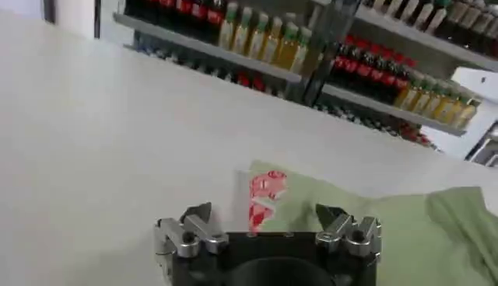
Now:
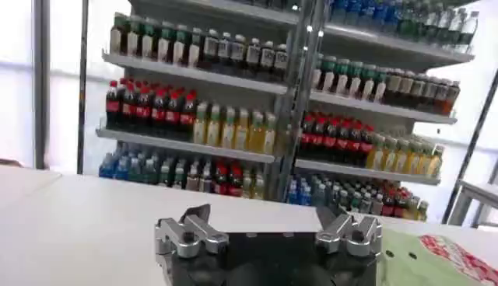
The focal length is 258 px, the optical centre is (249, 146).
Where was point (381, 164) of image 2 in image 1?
[411, 104]
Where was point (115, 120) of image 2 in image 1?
[135, 5]
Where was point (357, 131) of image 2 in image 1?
[396, 64]
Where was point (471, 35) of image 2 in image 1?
out of view
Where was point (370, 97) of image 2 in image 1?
[423, 25]
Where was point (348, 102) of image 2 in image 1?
[398, 28]
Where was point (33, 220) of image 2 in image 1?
[62, 67]
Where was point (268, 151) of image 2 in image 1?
[296, 69]
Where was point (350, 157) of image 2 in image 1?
[381, 91]
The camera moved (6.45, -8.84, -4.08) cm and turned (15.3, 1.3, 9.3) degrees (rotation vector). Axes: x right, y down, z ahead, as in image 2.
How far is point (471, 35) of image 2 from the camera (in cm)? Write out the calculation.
Same point in image 1: out of view, so can't triangulate
Depth ≈ 140.7 cm
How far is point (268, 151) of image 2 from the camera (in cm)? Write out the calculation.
Same point in image 1: (296, 69)
Lens distortion: small
With the camera's turn undone = (296, 69) rotated by (-15.3, -1.3, -9.3) degrees = (281, 134)
Parallax in y = 134 - 151 = -17 px
Pixels from centre = 134 - 146 = -12 px
Depth = (focal length × move down - pixels from centre × move ahead) / parallax = (258 × (-8.84) - (-12) × (-4.08)) / (-17) = (-2280.72 - 48.96) / (-17) = -2329.68 / (-17) = 137.0 cm
